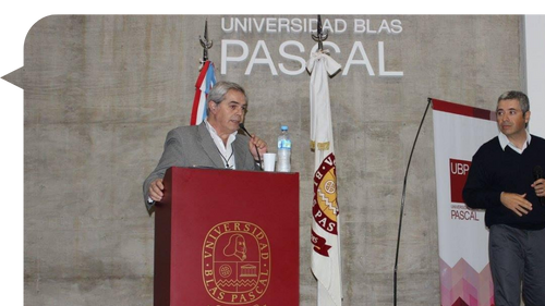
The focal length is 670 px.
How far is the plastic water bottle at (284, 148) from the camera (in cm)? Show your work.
Endpoints: (284, 125), (283, 172)
True size ≈ 25.2 cm
Size in pixels = √((284 - 283)² + (172 - 125)²) = 47 px
Distance = focal length × true size / size in pixels = 670 × 25.2 / 47 = 359.2 cm
